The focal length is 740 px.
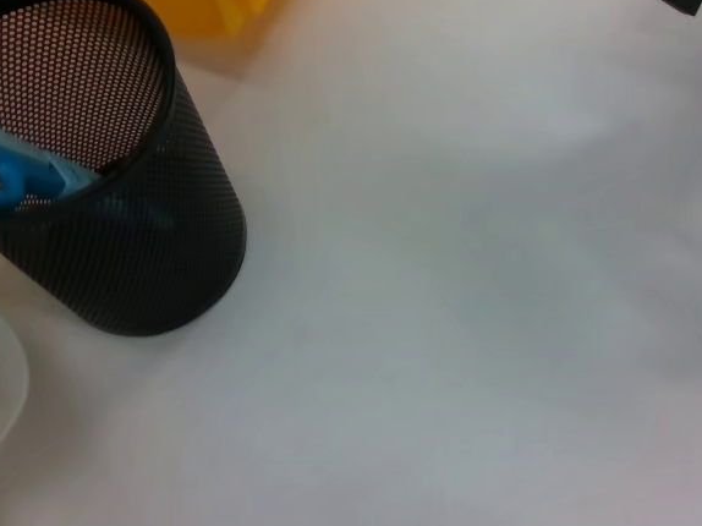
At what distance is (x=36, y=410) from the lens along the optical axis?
0.277 meters

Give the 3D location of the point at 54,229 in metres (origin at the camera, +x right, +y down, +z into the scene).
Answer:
(-0.081, -0.009, 0.203)

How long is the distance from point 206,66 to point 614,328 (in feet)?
0.673

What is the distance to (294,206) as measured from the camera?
11.95 inches

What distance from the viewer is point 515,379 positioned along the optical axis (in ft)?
0.875

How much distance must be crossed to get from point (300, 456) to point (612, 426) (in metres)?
0.107

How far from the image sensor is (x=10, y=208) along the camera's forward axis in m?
0.202

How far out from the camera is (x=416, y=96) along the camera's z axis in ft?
1.051

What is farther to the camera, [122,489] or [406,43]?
[406,43]

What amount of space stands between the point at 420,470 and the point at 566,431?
0.052 m

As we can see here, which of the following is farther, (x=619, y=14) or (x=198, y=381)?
(x=619, y=14)

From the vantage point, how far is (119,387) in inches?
10.93

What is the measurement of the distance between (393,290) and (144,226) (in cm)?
10.1

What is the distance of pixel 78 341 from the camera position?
0.939ft

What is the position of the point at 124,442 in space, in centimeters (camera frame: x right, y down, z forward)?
(-8.2, 6.5, 26.9)

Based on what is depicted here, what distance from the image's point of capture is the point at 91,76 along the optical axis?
25.2cm

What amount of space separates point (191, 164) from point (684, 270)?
18.1 centimetres

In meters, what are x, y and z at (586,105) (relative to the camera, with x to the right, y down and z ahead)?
(0.097, -0.065, 0.311)

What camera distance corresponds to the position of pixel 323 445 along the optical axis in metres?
0.263

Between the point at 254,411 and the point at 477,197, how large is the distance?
0.120 meters

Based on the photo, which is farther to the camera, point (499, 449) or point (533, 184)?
point (533, 184)
